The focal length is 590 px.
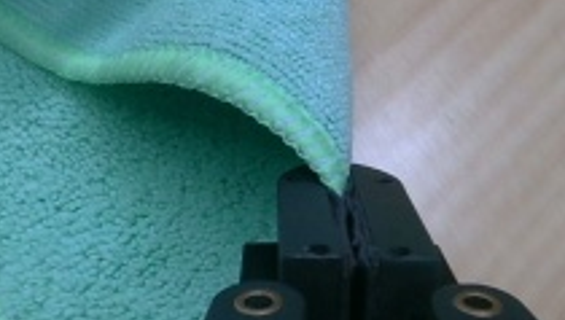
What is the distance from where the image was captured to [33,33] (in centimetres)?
13.9

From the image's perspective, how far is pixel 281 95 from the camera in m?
0.10

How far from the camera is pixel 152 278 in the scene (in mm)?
103

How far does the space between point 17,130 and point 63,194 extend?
0.82 inches

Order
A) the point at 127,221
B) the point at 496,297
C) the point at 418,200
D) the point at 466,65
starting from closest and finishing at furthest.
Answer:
the point at 496,297 < the point at 127,221 < the point at 418,200 < the point at 466,65

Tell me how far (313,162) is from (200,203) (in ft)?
0.09

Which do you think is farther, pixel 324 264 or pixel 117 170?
pixel 117 170

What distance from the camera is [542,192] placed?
0.14 metres

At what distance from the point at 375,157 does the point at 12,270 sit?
80 mm

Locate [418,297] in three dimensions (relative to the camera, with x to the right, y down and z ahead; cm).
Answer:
(1.9, 1.9, 7.9)

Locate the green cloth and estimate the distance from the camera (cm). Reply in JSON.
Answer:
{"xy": [133, 103], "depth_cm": 13.1}

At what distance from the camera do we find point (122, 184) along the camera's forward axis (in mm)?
117

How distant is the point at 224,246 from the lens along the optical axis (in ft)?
0.36

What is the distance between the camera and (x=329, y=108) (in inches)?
4.40

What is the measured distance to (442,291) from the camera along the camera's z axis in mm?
76

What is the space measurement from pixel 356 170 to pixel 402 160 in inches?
1.24

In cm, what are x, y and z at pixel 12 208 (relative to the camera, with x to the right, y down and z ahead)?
(-5.0, 0.9, 10.9)

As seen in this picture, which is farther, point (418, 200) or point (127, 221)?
point (418, 200)
